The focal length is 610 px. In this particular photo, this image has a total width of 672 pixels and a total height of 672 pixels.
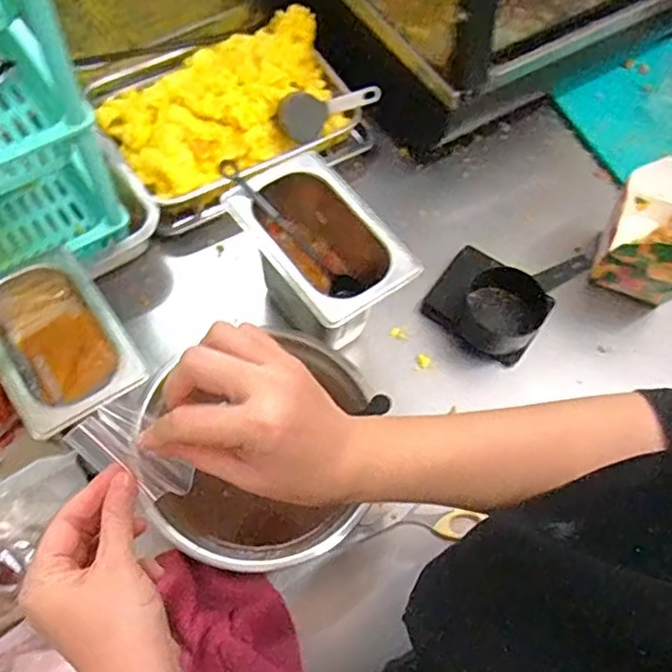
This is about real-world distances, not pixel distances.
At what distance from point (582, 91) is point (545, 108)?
0.054 meters

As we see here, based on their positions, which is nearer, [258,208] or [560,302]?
[258,208]

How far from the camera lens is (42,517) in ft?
1.583

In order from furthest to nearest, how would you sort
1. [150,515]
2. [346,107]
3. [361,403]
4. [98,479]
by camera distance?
[346,107]
[361,403]
[150,515]
[98,479]

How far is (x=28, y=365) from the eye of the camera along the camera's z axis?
55.8 cm

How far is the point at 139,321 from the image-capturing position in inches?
26.66

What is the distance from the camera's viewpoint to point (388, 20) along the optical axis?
2.476ft

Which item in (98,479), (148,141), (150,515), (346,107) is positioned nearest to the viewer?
(98,479)

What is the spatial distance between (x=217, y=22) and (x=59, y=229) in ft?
1.138

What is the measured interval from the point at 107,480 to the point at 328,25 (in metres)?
0.687

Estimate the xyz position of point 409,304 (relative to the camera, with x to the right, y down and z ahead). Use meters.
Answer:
(0.084, -0.035, 0.720)

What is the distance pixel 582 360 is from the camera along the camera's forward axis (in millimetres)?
703

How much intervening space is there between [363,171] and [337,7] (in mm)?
201

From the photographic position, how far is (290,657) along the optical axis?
1.682 feet

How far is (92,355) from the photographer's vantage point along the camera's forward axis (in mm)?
557

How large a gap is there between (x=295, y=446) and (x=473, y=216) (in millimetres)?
553

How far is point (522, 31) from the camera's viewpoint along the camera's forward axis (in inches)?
29.73

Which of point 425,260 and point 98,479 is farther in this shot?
point 425,260

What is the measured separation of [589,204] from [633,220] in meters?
0.086

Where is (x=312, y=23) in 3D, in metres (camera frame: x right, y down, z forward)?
(-0.033, -0.402, 0.827)

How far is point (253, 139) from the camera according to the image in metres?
0.717

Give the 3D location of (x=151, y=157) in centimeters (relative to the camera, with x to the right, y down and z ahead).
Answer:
(-21.4, -20.3, 71.0)

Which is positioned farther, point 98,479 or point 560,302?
point 560,302
